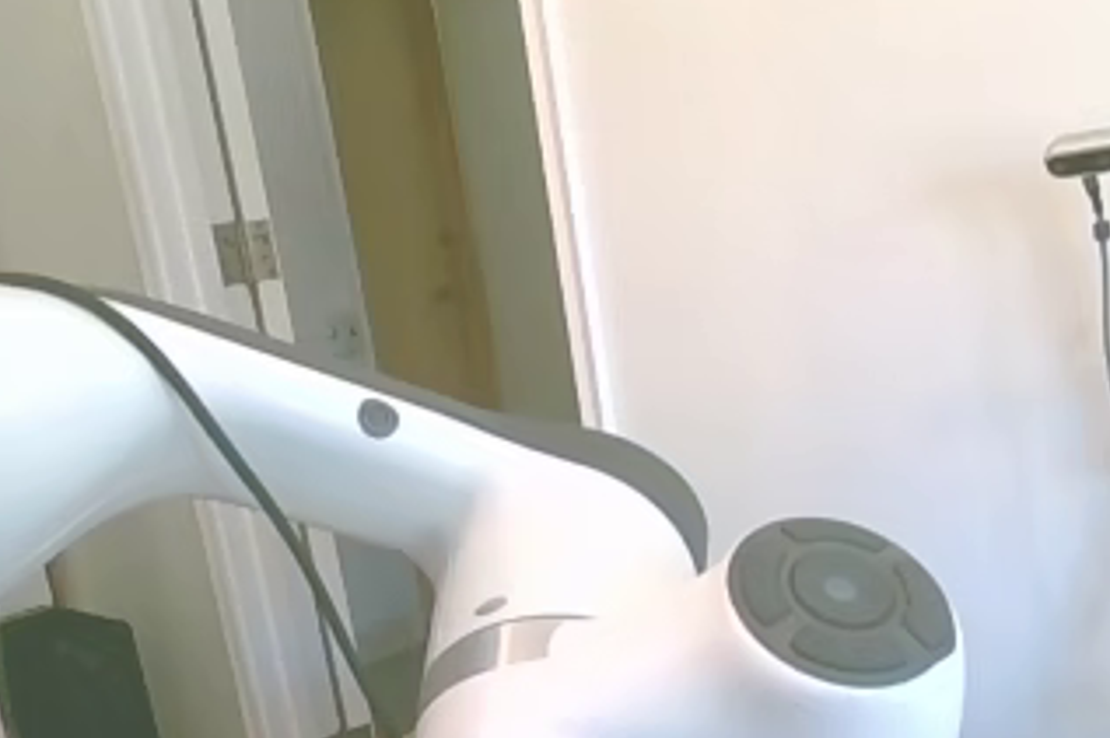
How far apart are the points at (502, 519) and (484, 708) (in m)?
0.084
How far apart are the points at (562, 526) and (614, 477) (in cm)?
3.3
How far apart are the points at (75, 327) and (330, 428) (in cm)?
8.7
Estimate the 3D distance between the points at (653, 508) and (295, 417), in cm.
12.6
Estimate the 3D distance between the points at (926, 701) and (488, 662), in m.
0.135
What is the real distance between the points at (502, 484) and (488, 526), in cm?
1.6
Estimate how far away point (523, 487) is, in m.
0.477
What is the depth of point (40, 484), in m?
0.365
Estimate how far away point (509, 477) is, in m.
0.479
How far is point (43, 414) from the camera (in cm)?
36.4
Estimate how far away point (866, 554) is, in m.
0.415
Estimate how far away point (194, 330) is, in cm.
43.5
